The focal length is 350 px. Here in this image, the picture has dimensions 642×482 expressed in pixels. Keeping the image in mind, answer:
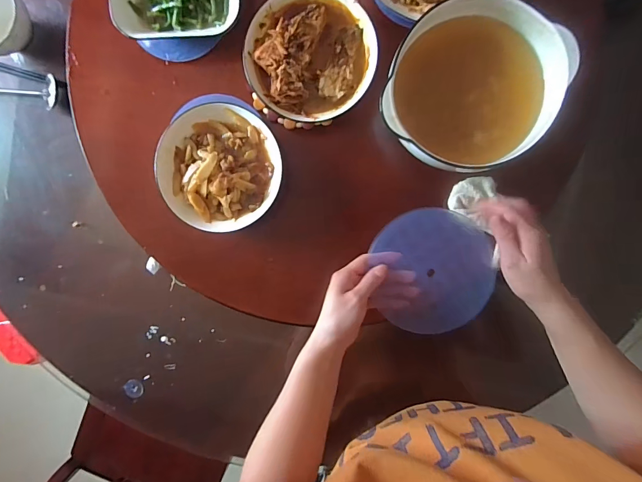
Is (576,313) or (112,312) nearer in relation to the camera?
(576,313)

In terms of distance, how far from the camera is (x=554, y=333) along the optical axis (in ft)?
1.27

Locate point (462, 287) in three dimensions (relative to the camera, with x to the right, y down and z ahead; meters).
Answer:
(0.176, 0.058, 0.436)

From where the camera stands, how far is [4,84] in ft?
1.91

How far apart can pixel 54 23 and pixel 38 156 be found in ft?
0.74

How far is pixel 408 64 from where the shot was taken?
0.45 metres

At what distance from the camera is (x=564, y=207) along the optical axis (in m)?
1.20

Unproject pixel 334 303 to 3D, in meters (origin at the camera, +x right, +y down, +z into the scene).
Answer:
(0.015, 0.073, 0.405)

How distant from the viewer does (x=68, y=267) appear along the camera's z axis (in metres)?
0.60

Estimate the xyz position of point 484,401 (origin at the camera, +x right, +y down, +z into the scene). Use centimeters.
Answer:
(35.9, 35.3, 76.9)

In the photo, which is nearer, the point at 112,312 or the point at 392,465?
the point at 392,465

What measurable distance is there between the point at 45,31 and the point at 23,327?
1.661 ft

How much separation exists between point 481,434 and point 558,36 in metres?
0.43

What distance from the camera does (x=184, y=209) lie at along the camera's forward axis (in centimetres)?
50.1

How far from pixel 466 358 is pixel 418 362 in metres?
0.22

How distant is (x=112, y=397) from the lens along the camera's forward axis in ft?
2.00

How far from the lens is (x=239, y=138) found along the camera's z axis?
497mm

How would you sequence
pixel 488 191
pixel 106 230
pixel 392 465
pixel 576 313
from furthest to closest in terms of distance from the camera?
pixel 106 230, pixel 488 191, pixel 576 313, pixel 392 465

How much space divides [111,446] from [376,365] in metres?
0.83

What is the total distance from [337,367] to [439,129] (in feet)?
1.08

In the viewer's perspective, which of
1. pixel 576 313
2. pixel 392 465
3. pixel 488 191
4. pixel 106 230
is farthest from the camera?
pixel 106 230

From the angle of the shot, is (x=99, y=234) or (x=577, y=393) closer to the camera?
(x=577, y=393)

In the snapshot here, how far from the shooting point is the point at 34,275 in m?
0.60
